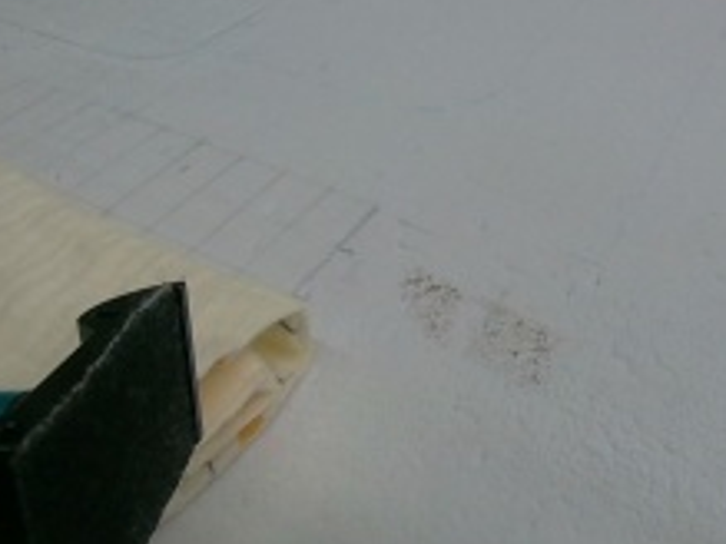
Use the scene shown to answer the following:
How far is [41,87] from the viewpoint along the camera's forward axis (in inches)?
12.26

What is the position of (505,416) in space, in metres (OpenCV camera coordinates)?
(0.036, 0.037, 0.181)

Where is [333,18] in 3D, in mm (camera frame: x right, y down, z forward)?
(-14, -122, 353)

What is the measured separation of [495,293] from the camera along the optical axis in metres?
0.212

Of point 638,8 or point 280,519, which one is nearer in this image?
point 280,519

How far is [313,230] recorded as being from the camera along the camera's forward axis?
0.237 metres

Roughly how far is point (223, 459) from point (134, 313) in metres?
0.095

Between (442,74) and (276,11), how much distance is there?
100 millimetres

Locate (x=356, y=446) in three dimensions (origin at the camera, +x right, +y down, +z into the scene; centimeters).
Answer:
(-0.1, 4.3, 17.7)

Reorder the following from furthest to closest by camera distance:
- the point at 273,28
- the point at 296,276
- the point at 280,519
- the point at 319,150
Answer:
the point at 273,28 > the point at 319,150 > the point at 296,276 > the point at 280,519

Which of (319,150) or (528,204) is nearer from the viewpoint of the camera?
(528,204)

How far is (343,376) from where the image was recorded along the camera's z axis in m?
0.193

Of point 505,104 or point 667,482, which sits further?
point 505,104

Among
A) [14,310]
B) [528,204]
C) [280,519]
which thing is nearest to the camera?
[280,519]

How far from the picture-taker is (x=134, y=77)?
1.034ft

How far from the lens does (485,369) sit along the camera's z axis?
0.192 metres

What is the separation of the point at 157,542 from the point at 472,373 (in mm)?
87

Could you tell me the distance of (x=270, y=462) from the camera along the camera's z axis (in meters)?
0.174

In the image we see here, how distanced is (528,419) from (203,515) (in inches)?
3.21

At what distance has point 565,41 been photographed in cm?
32.9

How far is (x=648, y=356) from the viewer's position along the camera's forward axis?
19.2 cm

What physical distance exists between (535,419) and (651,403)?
0.031 metres

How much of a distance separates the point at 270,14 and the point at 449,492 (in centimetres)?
26.7
